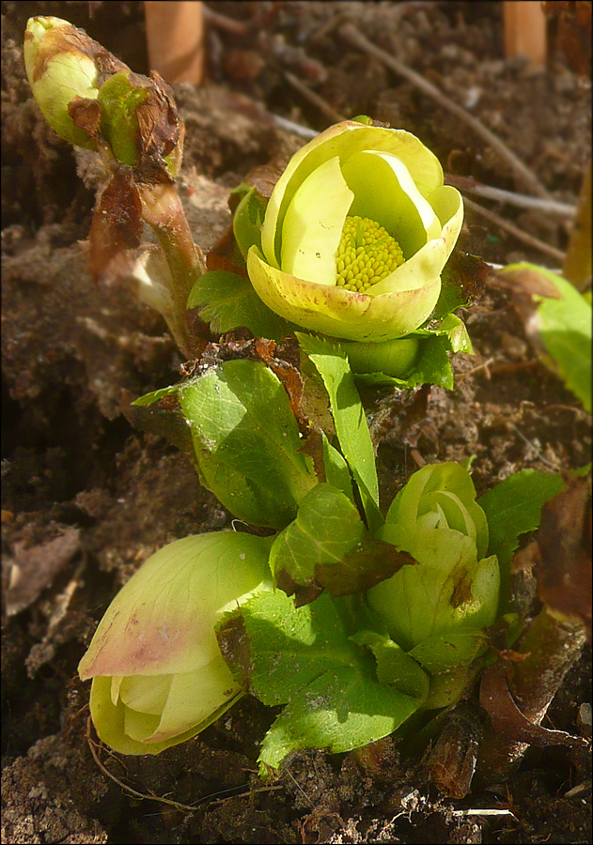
1. Could you estimate how far the green leaf at column 348, row 420 is from the camera?
0.257 m
2. What's the camera's distance to the drooping flower bud?
0.249 m
3. So how far away from us is the pale green petal at column 341, row 305 in this picture?
0.247 m
4. How far from the camera would you say the hellebore plant at column 284, row 435 is?
0.267 m
5. What depth would a depth sensor at the camera report for the open green flower at column 356, row 234?
0.261 m
6. Pick the nearer of the surface at column 238, row 625 and the surface at column 76, row 384.
The surface at column 238, row 625
7. how about the surface at column 45, row 83, is it farther than 0.3 m from the camera
Nope
